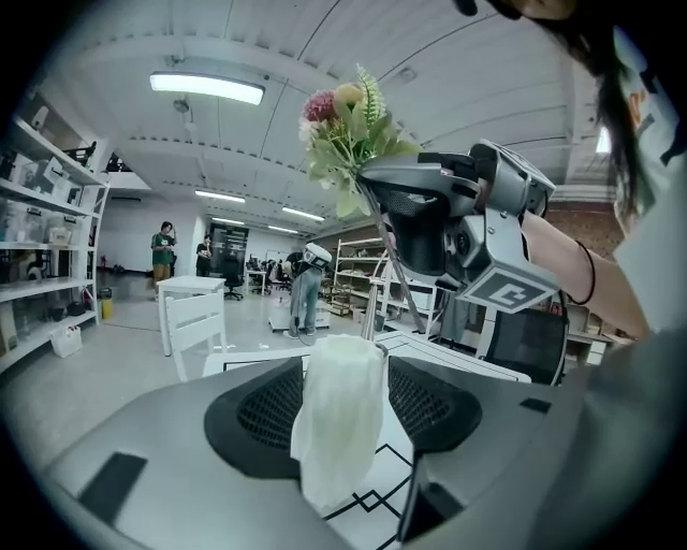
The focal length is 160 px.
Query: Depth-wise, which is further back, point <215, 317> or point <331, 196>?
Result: Point <331, 196>.
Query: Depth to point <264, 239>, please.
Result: About 16.8 feet.
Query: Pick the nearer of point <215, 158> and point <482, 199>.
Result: Point <482, 199>.
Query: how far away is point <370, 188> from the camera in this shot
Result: About 0.5 feet.
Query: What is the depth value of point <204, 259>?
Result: About 11.2 feet.
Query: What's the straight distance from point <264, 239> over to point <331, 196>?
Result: About 9.5 feet.
